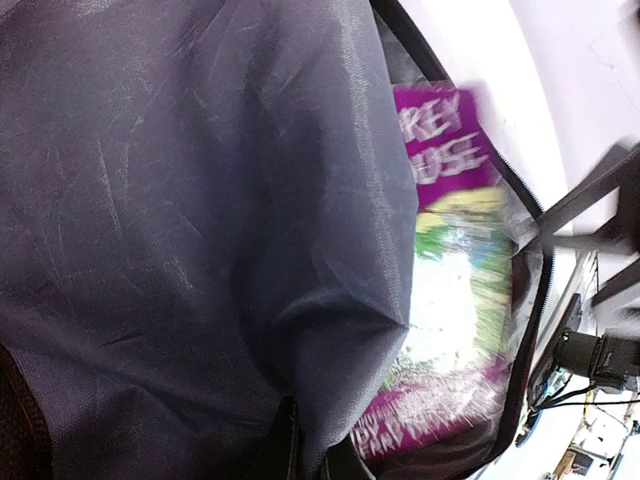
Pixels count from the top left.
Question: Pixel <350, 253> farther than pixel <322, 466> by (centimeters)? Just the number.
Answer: 4.1

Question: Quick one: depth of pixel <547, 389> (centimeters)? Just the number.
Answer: 38.7

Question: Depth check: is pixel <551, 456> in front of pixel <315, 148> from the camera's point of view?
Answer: no

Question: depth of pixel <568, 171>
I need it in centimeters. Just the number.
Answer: 41.7

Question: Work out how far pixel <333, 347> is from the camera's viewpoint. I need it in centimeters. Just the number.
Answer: 10.1

